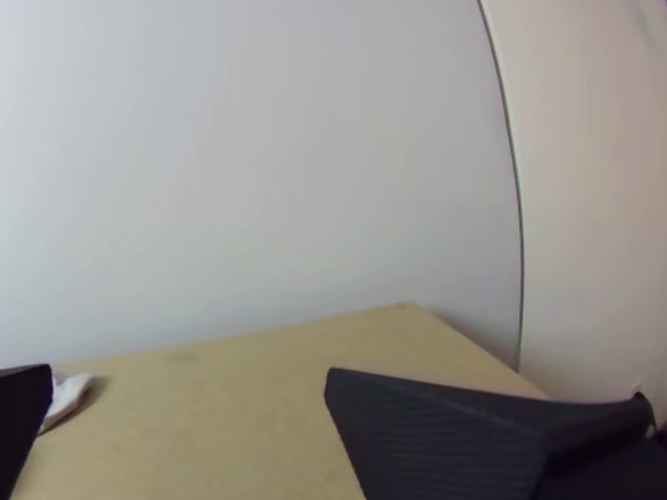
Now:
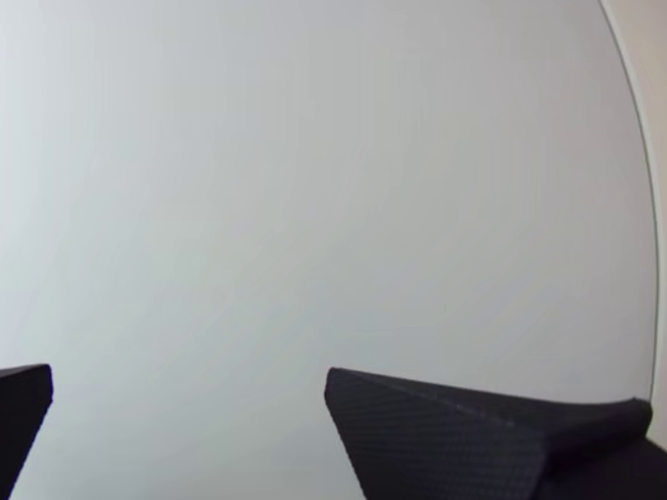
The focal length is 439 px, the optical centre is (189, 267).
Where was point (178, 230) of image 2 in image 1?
[30, 17]
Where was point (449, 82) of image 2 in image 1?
out of view
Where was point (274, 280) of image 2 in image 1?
[106, 48]
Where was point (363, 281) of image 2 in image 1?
[184, 47]
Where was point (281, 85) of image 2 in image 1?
out of view
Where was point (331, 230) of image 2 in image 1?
[156, 8]
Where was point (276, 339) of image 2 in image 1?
[108, 97]
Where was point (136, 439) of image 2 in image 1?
out of view
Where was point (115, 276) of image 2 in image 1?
out of view
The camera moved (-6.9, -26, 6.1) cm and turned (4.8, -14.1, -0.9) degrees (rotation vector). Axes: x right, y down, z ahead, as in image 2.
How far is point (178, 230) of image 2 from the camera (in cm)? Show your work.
Same point in image 1: (30, 17)
Lens distortion: too large to triangulate
Estimated depth ≈ 50.9 cm
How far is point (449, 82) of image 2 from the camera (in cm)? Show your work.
Same point in image 1: out of view, so can't triangulate
Estimated depth ≈ 40.6 cm
